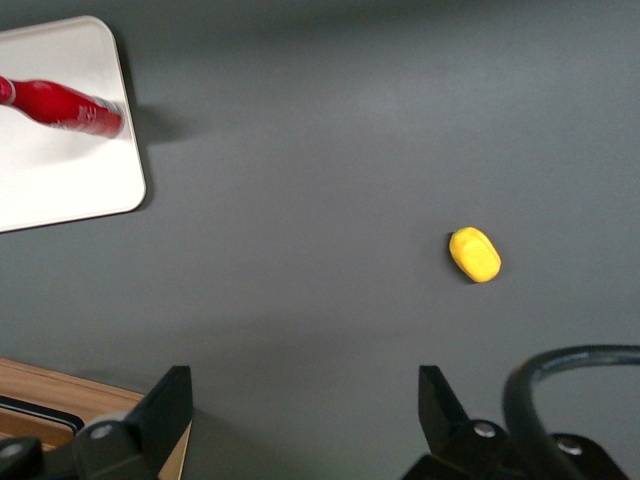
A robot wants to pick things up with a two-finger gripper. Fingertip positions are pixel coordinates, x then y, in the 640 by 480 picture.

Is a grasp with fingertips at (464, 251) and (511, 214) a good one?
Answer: No

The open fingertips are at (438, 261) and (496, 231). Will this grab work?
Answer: Yes

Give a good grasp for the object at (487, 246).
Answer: [[448, 266], [493, 238]]

